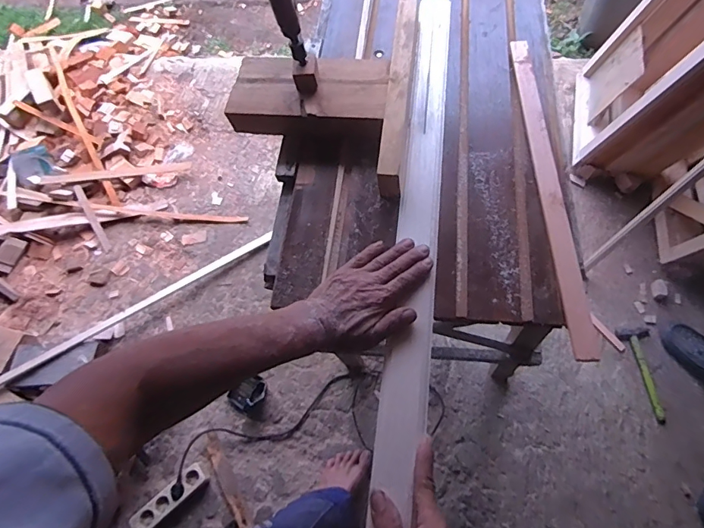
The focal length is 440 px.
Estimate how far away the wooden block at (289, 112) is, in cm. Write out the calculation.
Edge pixels: (229, 94), (386, 99)
Actual span ~ 24.8 cm
Span in the image = sqrt((386 - 229)**2 + (99 - 94)**2) = 157 px
Depth = focal length * actual span / span in the image = 440 * 24.8 / 157 = 69.5 cm
